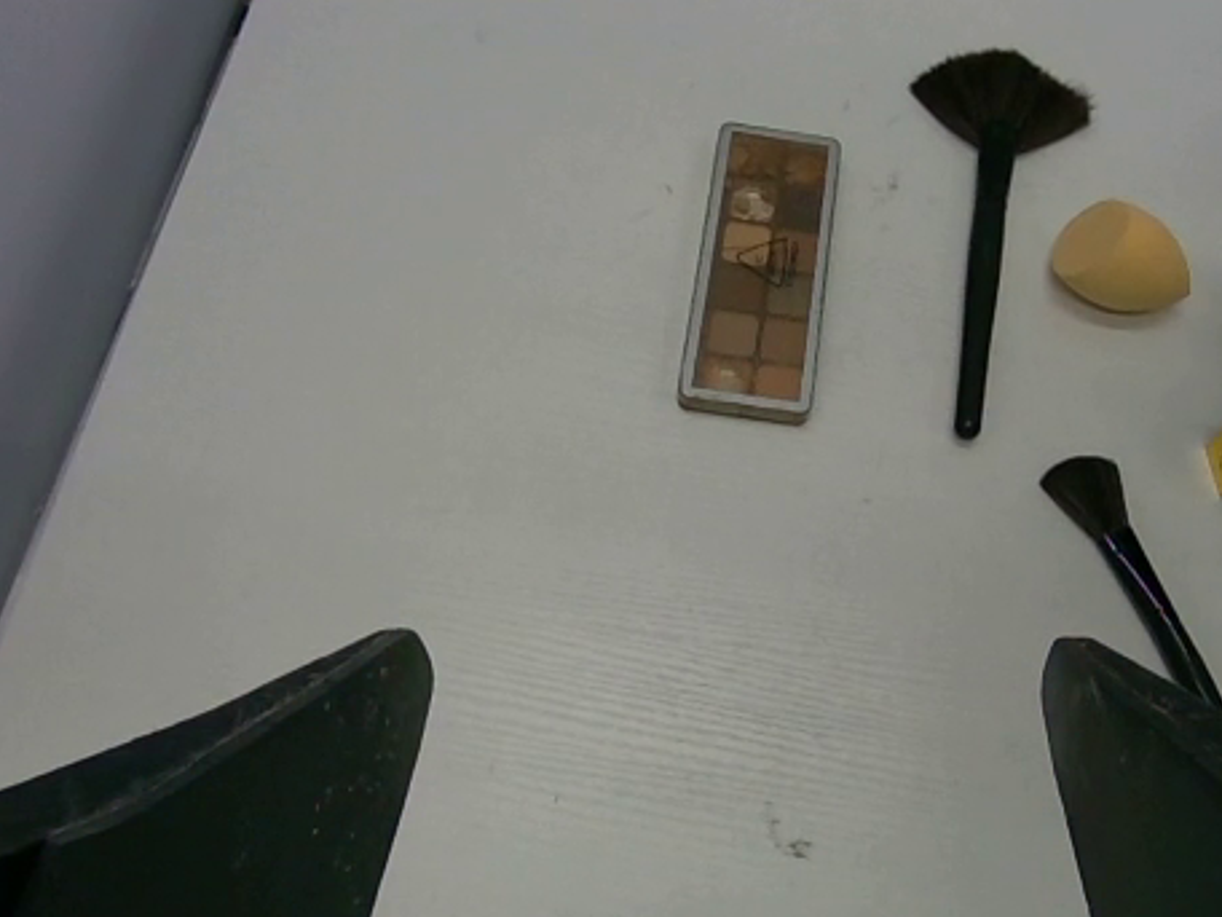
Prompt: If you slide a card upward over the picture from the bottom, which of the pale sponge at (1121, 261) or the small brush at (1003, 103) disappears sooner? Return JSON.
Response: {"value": "the pale sponge"}

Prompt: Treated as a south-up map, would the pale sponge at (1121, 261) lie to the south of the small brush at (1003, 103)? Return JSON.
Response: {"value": "no"}

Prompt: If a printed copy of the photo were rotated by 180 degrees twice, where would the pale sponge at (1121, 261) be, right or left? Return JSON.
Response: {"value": "right"}

